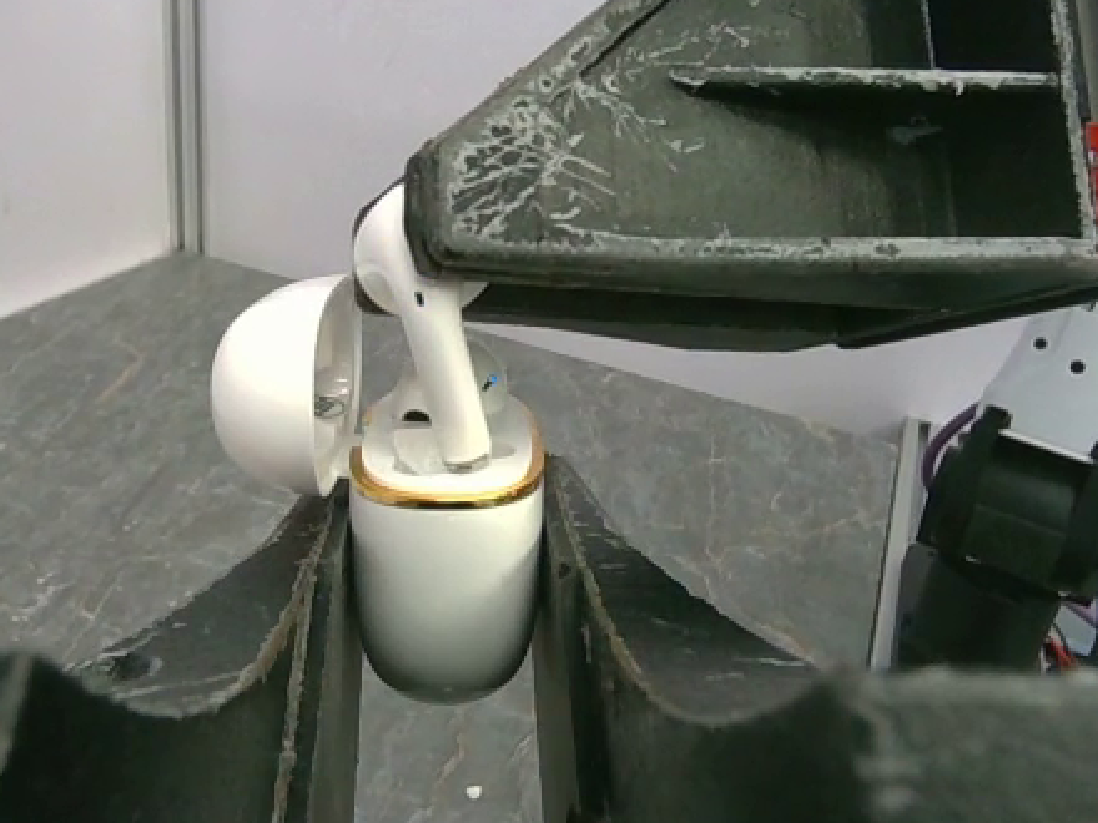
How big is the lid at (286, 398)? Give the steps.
True size ≈ 2.3 cm
Opposite edges: (286, 288), (286, 487)
Apparent size = 487 - 288 = 199 px
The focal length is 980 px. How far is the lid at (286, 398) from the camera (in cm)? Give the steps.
Distance from the camera = focal length · true size / apparent size = 980 · 2.3 / 199 = 11.3 cm
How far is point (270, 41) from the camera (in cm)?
92.7
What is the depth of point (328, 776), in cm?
8.9
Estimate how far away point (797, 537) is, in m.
0.632
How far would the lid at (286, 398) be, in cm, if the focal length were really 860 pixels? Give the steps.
Distance from the camera = focal length · true size / apparent size = 860 · 2.3 / 199 = 9.9 cm
